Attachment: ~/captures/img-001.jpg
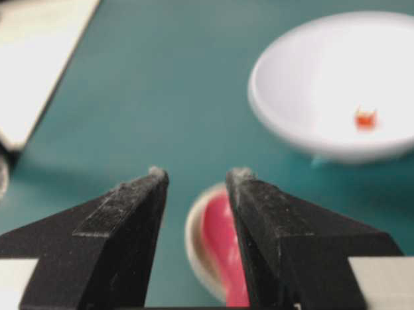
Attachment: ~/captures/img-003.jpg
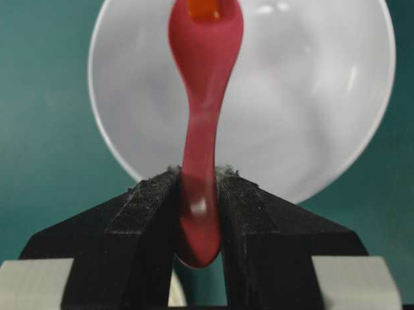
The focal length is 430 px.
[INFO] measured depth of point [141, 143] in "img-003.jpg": 25 centimetres
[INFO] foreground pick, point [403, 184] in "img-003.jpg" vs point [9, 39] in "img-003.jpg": point [403, 184] in "img-003.jpg"
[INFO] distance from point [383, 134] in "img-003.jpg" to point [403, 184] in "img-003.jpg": 3 centimetres
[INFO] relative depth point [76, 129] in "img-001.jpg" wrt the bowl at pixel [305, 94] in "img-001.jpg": 10 centimetres
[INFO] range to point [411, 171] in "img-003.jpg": 26 centimetres
